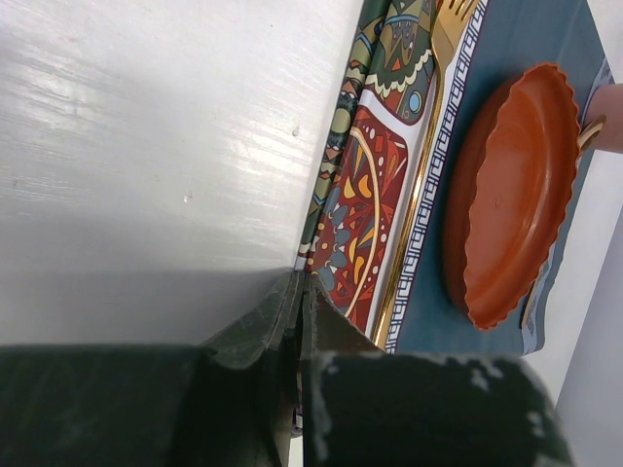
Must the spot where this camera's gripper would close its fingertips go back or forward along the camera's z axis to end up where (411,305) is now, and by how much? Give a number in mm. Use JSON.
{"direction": "forward", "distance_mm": 62}

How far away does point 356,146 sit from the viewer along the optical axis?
146 mm

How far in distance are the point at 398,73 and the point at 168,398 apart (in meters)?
0.16

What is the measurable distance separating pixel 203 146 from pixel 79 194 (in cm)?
3.6

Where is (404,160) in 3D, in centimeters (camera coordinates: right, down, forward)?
(4.1, -3.6, 17.8)

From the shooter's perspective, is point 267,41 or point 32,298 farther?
point 267,41

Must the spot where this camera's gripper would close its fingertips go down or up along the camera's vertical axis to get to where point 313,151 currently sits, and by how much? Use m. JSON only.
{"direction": "up", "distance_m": 0.048}

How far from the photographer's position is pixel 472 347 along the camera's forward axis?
294 mm

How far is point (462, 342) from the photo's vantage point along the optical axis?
279 millimetres

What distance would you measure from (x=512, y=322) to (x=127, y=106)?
0.36 meters

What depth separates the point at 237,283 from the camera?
0.13 metres

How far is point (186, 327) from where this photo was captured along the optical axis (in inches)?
4.88

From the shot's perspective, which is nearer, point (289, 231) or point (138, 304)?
point (138, 304)

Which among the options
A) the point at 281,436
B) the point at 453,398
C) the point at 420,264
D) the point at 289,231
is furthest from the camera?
the point at 420,264

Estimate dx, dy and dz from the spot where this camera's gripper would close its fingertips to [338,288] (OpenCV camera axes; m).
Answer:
(0.014, 0.005, 0.010)

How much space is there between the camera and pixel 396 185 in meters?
0.18

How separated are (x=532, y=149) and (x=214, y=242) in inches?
10.21

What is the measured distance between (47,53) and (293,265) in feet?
0.32

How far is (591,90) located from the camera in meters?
0.35

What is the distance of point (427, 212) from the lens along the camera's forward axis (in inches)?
7.92

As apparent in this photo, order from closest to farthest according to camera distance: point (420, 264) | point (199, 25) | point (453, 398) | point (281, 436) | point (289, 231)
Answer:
1. point (453, 398)
2. point (281, 436)
3. point (199, 25)
4. point (289, 231)
5. point (420, 264)

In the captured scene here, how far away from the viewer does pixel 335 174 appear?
0.479ft

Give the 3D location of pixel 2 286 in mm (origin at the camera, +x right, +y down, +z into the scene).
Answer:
(-73, 11, 87)

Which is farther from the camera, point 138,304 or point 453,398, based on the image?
point 138,304

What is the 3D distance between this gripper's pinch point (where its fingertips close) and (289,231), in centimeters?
2.0

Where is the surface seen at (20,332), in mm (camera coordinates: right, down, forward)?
(-72, 23, 92)

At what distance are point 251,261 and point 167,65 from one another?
0.07 metres
